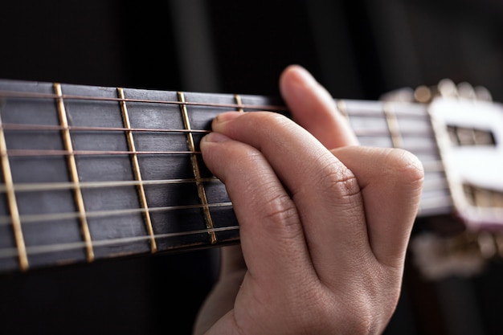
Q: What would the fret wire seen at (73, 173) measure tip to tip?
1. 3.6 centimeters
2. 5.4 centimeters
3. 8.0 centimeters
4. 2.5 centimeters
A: 2
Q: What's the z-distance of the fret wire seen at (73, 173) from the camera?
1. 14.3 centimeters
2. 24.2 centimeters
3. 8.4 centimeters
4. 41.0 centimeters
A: 2
